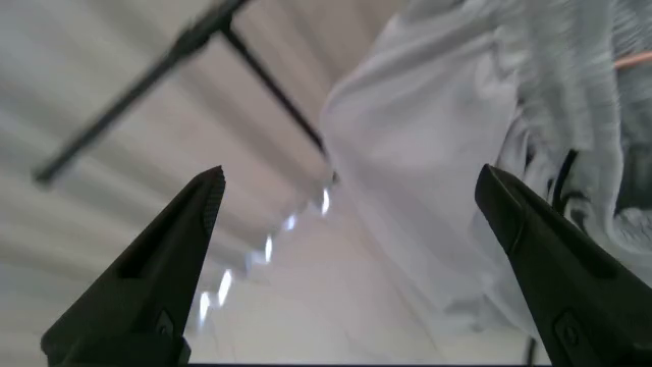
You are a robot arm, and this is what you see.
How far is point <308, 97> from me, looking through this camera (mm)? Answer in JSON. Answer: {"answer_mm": 1359}
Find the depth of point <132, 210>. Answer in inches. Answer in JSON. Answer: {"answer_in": 50.9}
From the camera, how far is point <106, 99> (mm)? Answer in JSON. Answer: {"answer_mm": 1027}
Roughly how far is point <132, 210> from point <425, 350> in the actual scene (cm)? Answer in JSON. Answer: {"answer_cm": 120.5}
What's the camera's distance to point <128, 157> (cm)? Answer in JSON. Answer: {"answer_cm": 118.7}
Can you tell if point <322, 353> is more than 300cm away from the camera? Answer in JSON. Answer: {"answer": false}
